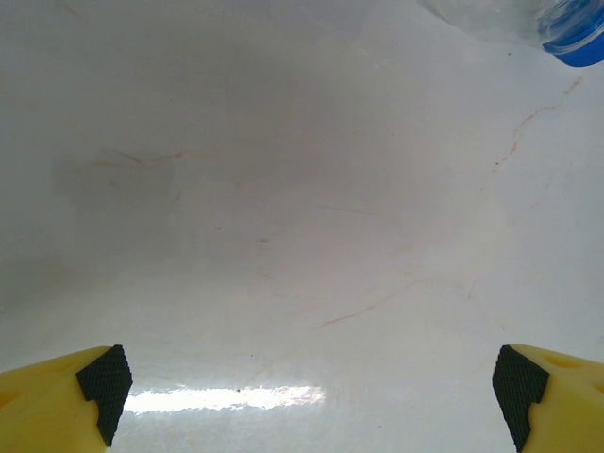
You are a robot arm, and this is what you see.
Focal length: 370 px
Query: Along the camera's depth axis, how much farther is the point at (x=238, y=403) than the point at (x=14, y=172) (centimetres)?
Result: Close to 3.6 cm.
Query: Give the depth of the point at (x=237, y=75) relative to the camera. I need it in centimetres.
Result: I'd say 12.8 cm.
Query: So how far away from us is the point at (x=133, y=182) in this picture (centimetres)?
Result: About 11.8 cm.
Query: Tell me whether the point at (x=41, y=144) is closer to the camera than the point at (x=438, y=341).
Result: Yep.
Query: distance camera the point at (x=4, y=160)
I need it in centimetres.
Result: Maybe 10.4 cm.
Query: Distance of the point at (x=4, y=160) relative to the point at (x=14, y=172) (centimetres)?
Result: Close to 0.4 cm.
